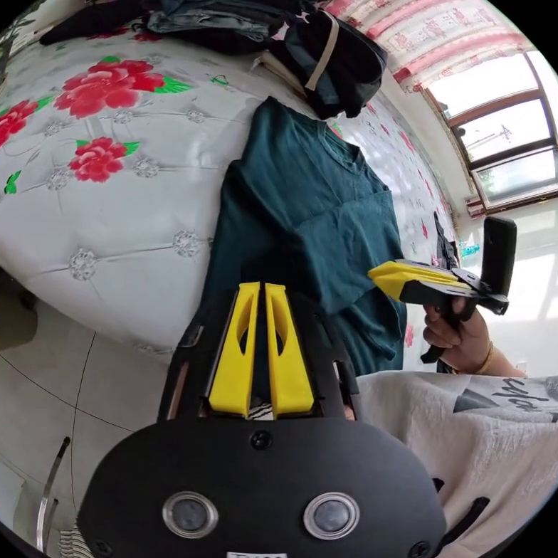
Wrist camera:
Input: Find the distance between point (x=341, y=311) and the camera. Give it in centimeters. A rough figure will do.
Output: It's 41 centimeters away.
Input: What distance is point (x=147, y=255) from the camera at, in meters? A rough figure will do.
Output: I'd say 0.23 meters.
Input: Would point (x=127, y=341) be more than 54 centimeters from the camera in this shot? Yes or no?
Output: No
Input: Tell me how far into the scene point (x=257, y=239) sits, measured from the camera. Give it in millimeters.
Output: It's 334 millimeters away.
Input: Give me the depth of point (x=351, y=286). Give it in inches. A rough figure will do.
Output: The depth is 17 inches.
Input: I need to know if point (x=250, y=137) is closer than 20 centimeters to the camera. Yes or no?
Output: No
